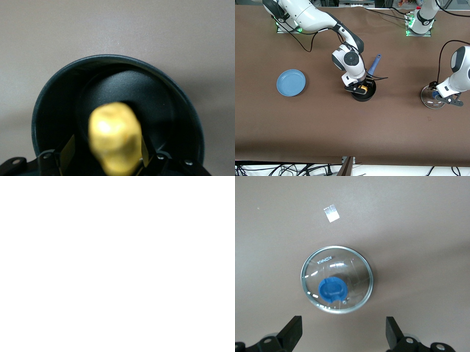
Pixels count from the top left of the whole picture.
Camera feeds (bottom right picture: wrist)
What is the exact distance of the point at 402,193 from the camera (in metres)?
0.281

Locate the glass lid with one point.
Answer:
(337,279)

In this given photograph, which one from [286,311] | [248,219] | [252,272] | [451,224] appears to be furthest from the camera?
[286,311]

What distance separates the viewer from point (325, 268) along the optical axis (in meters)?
0.333

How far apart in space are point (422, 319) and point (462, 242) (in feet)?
0.660

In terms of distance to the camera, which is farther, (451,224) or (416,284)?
(416,284)

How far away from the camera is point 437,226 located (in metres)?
0.293

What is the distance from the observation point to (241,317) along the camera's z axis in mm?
386

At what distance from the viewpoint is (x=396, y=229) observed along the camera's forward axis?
300mm

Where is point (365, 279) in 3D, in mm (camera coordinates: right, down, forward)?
(29, 32, 333)

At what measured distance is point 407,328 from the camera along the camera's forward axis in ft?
1.192

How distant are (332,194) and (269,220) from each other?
0.494 feet

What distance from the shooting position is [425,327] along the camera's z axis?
0.359 m

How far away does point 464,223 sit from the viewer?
11.36 inches

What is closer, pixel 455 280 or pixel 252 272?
pixel 455 280

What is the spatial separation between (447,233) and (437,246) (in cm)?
3.3

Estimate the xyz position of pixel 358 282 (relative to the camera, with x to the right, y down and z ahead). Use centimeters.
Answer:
(1.1, 4.0, 33.7)

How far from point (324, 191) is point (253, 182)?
14.9 cm
